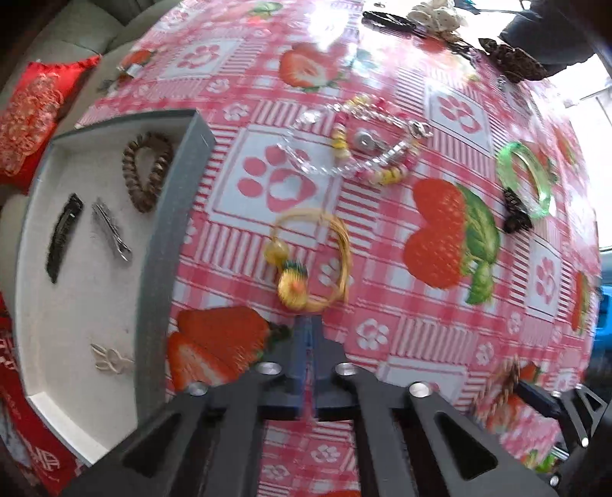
Prompt: distance camera the point at 210,217
A: 3 cm
B: 13 cm
C: 8 cm
D: 5 cm
Response: B

Prompt: Looking at this photo, would you say the point at 318,106 is nearer to the camera than the point at 362,374?
A: No
B: Yes
Response: A

Prompt: Estimate depth: the point at 438,284.
A: 13 cm
B: 25 cm
C: 45 cm
Response: A

Prompt: Is the point at 378,398 more distant from the camera than 3 cm?
A: No
B: Yes
Response: B

